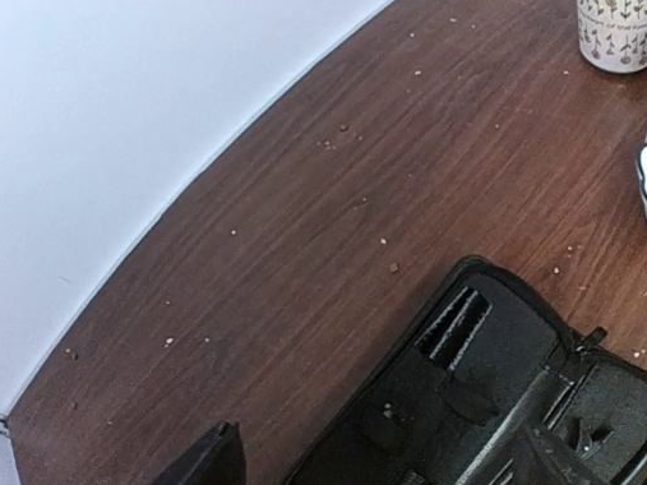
the black case located at [486, 368] separation from fingertips	19 centimetres
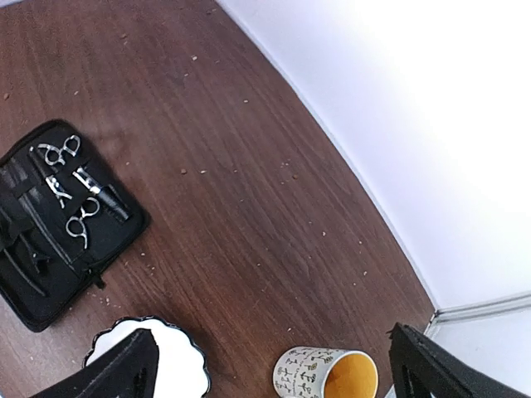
the white scalloped bowl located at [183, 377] separation from fingertips	25 centimetres
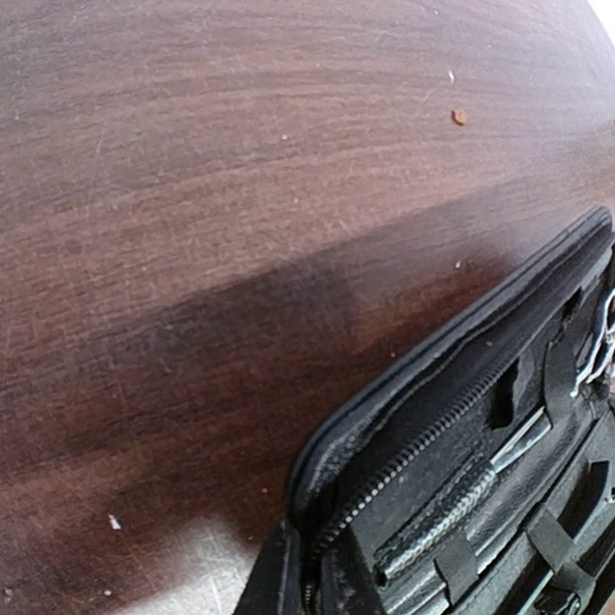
the black case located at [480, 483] separation from fingertips	8 centimetres
